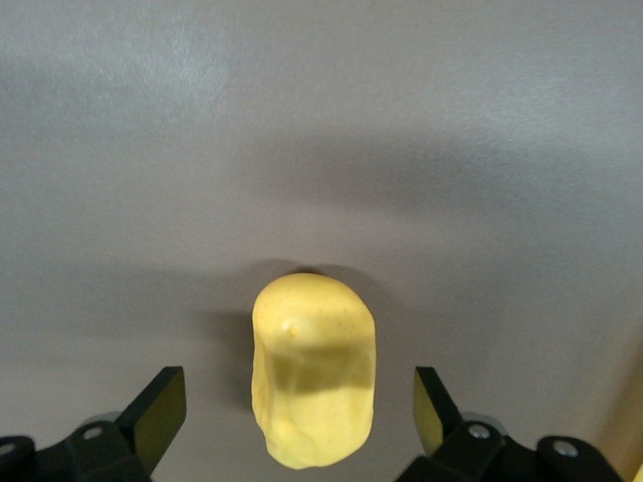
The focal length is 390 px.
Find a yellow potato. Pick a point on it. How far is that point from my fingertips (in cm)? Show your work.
Where the fingertips would meet: pixel (300, 392), depth ~ 16.4 cm
Yellow potato: pixel (313, 374), depth ~ 14.0 cm
Ahead = object depth - fingertip depth = 14.0 - 16.4 = -2.4 cm
Right of the fingertips ~ 0.7 cm
Down from the fingertips ~ -1.6 cm
Straight-line distance = sqrt(ahead**2 + right**2 + down**2) = sqrt((-2.4)**2 + 0.7**2 + (-1.6)**2) = 3.0 cm
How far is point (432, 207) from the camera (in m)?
0.169
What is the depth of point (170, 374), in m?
0.141
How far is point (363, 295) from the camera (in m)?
0.181
